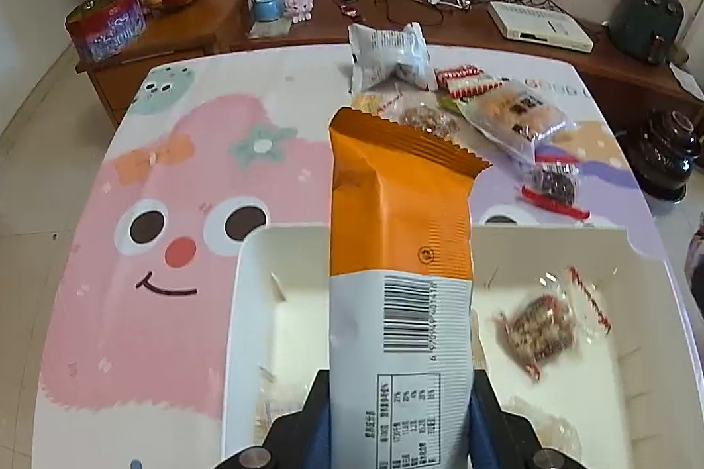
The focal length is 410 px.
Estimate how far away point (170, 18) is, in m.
0.922
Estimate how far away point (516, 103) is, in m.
0.412
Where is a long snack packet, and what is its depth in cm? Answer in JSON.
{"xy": [402, 373], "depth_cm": 9.7}
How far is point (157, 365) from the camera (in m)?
0.302
